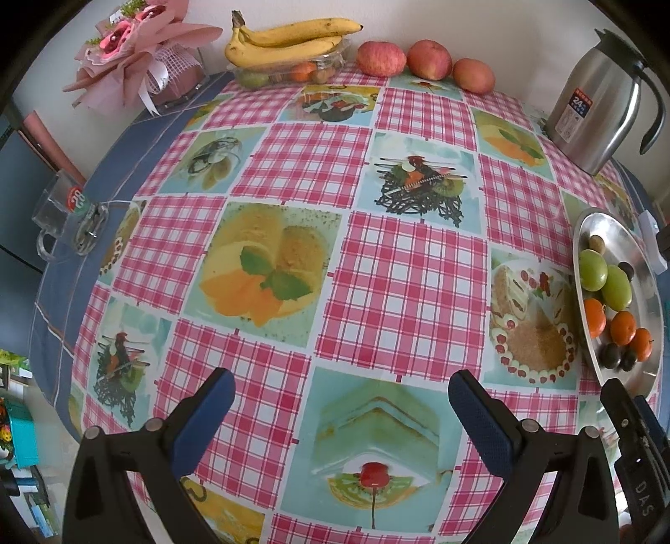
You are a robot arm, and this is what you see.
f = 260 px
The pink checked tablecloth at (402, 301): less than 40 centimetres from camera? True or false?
True.
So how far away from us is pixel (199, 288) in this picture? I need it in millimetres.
Depth: 199 millimetres.
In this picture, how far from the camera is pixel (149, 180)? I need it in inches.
That's 10.1 inches.
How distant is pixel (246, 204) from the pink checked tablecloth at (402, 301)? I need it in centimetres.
Close to 16.7 centimetres.
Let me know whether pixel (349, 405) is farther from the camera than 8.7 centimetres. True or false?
True.
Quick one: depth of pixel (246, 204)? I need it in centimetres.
It's roughly 22.4 centimetres from the lens.
